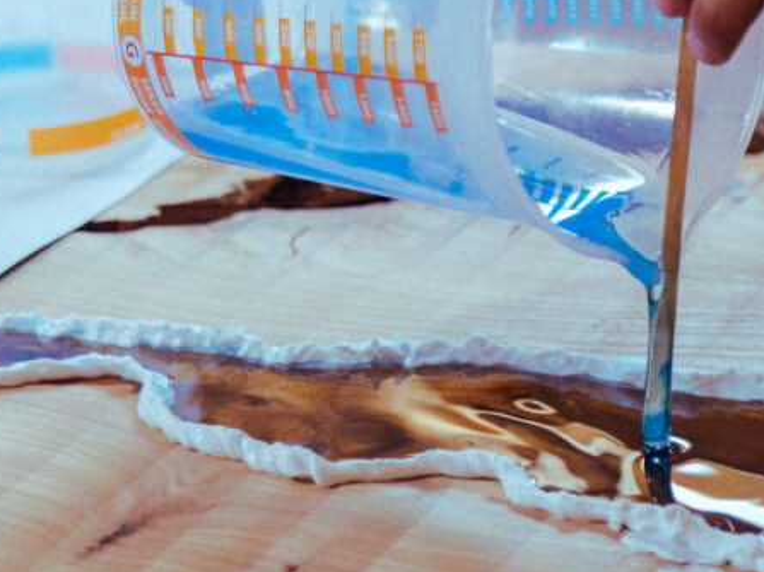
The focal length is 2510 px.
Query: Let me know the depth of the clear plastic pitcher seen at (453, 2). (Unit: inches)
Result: It's about 33.8 inches away.
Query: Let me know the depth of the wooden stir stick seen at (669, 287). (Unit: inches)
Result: It's about 35.2 inches away.
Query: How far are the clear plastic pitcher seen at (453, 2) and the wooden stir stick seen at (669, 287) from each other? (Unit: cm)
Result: About 13.0 centimetres apart.
